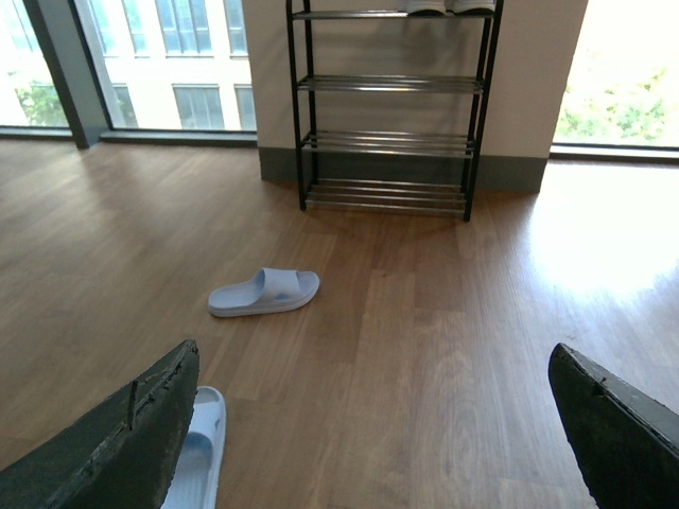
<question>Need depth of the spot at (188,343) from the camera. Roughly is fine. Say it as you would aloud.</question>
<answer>ten centimetres</answer>
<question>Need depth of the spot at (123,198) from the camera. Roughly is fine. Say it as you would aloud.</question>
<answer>one hundred thirty-six centimetres</answer>
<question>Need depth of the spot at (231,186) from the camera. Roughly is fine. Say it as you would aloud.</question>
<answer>one hundred forty-seven centimetres</answer>
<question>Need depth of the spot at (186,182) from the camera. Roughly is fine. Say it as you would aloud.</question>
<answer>one hundred forty-eight centimetres</answer>
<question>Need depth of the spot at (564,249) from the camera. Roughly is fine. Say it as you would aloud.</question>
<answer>one hundred twelve centimetres</answer>
